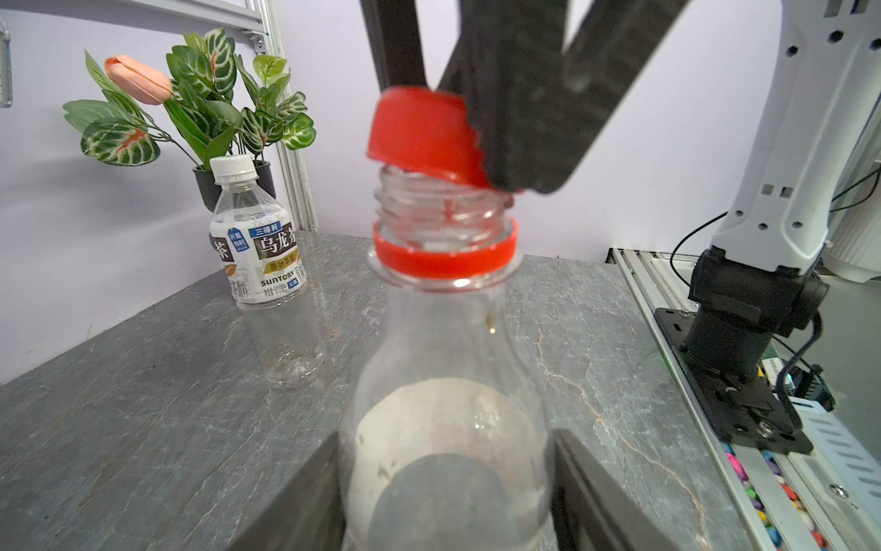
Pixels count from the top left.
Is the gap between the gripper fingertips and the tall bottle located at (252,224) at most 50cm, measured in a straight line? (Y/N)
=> Y
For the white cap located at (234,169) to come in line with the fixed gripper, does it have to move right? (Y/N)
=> Y
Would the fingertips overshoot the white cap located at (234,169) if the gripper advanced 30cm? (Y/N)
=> Y
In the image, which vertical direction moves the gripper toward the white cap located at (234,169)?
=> up
